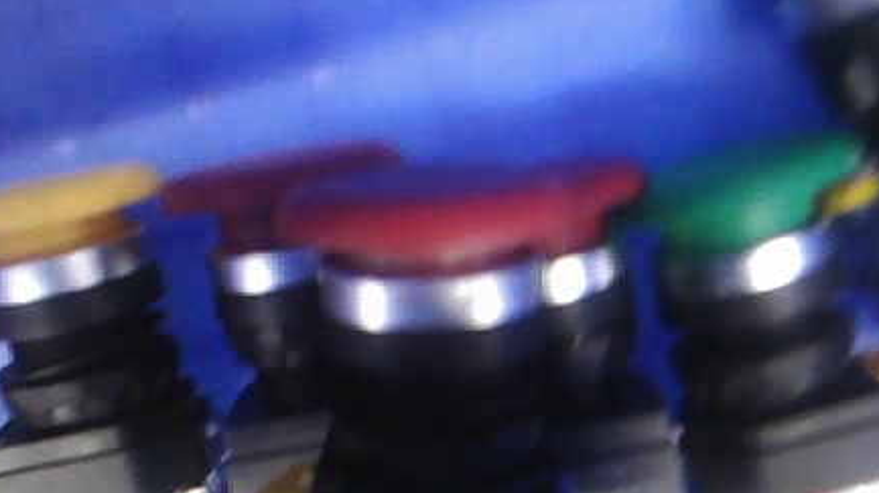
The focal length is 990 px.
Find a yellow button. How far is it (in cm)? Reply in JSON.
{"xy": [55, 216], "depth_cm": 14.2}
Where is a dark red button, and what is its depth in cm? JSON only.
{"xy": [394, 218], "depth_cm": 11.5}
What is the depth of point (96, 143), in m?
0.171
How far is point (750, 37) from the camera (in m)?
0.169
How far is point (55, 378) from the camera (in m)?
0.150
